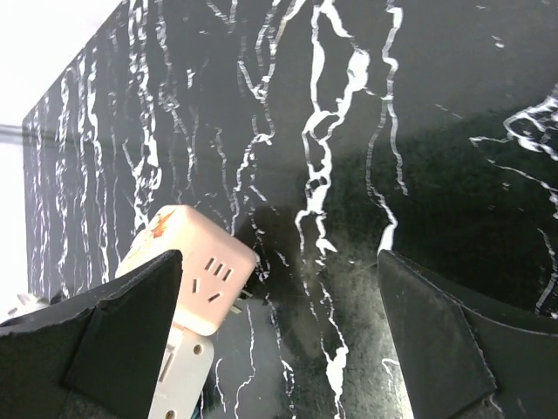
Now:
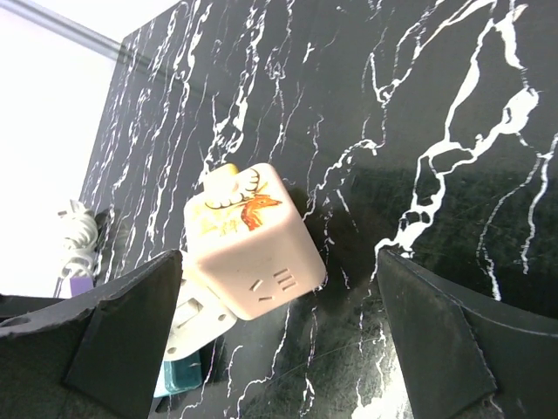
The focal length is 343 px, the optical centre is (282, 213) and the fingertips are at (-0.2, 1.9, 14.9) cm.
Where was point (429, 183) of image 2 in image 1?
[316, 151]
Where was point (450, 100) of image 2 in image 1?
[309, 79]
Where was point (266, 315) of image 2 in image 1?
[231, 321]
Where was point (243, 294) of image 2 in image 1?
[195, 301]
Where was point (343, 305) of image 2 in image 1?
[288, 282]
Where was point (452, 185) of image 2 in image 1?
[334, 145]
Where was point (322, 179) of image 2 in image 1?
[236, 182]
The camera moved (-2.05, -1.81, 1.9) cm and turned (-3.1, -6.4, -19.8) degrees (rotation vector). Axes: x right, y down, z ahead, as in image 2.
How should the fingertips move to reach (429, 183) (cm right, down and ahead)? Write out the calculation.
Match in image 1: (316, 151)
Lens distortion: small
With the camera's turn undone = (316, 151) rotated by (3.1, 6.4, 19.8) degrees = (378, 153)
Disparity in x = 378 − 429 = -51 px
Pixels from centre = 378 − 282 = 96 px
Depth = (focal length × move right − pixels from centre × move ahead) ÷ disparity = (343 × (-2.05) − 96 × 1.9) ÷ (-51) = (-703.15 − 182.4) ÷ (-51) = -885.55 ÷ (-51) = 17.4 cm
Right of the camera = (x − centre x) × depth ÷ focal length = (429 − 282) × 17.4 ÷ 343 = 7.5 cm
Down from the camera = (y − centre y) × depth ÷ focal length = (183 − 213) × 17.4 ÷ 343 = -1.5 cm
From the fingertips = (right, down, depth) − fingertips = (7.5, -1.5, 17.4) − (-0.2, 1.9, 14.9) = (7.7, -3.4, 2.5) cm
If I closed now, would that point be between the fingertips? no
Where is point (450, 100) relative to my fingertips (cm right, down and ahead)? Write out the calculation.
Match in image 1: (309, 79)
Lens distortion: small
With the camera's turn undone = (309, 79) rotated by (3.1, 6.4, 19.8) degrees = (398, 79)
Disparity in x = 398 − 450 = -52 px
Pixels from centre = 398 − 282 = 116 px
Depth = (focal length × move right − pixels from centre × move ahead) ÷ disparity = (343 × (-2.05) − 116 × 1.9) ÷ (-52) = (-703.15 − 220.4) ÷ (-52) = -923.55 ÷ (-52) = 17.8 cm
Right of the camera = (x − centre x) × depth ÷ focal length = (450 − 282) × 17.8 ÷ 343 = 8.7 cm
Down from the camera = (y − centre y) × depth ÷ focal length = (100 − 213) × 17.8 ÷ 343 = -5.9 cm
From the fingertips = (right, down, depth) − fingertips = (8.7, -5.9, 17.8) − (-0.2, 1.9, 14.9) = (8.9, -7.8, 2.9) cm
If I closed now, would that point be between the fingertips? no
